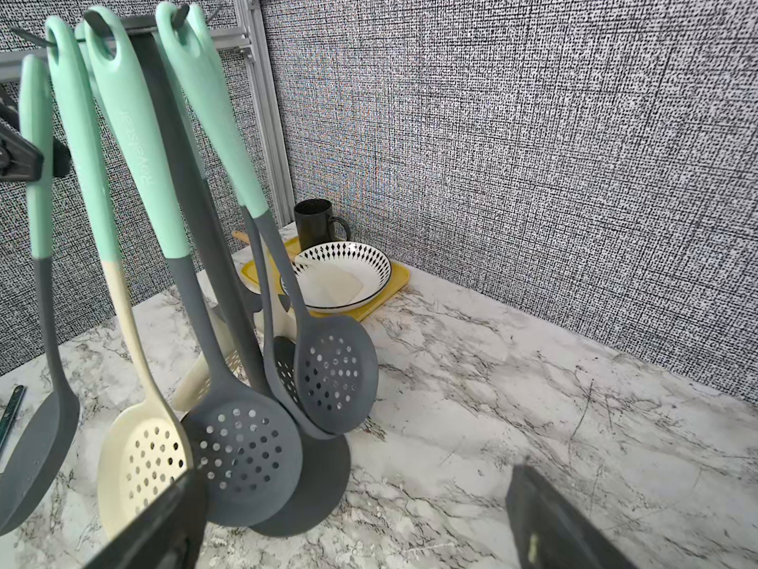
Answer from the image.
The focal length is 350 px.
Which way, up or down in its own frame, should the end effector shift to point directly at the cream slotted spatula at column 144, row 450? Down.
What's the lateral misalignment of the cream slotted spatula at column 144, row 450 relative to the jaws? Left by 6.5 inches.
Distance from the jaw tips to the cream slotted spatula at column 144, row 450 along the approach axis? Approx. 5.0 inches.
